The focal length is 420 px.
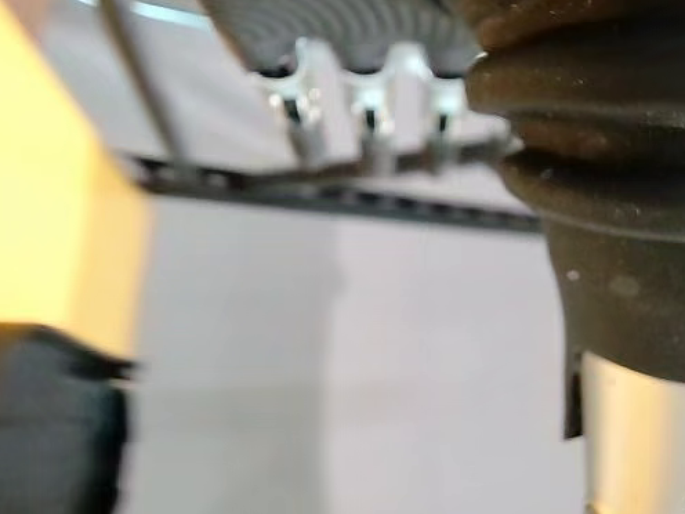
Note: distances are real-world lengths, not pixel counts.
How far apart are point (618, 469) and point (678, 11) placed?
0.200 feet

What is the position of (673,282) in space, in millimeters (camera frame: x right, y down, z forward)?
(41, 3, 48)

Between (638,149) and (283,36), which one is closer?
(638,149)

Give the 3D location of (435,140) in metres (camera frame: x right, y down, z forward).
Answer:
(0.034, -0.043, 0.148)

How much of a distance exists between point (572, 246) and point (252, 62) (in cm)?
9.9

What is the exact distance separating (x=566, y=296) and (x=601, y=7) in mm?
38

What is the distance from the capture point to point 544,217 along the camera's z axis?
0.198 ft

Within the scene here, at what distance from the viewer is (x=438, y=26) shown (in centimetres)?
9.3

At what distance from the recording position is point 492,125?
137 millimetres

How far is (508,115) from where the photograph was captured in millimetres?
61

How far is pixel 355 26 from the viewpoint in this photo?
97 mm

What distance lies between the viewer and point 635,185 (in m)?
0.05

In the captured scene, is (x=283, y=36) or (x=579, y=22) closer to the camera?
(x=579, y=22)

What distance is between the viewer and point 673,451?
5.2cm

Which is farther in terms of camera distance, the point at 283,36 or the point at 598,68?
the point at 283,36

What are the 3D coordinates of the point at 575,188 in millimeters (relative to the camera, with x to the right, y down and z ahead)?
(31, -9, 51)

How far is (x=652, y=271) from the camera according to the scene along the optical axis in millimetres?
49

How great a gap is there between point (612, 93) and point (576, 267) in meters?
0.02

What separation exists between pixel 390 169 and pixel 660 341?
0.14 metres

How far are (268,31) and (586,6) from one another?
75mm

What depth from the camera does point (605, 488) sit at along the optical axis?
61mm
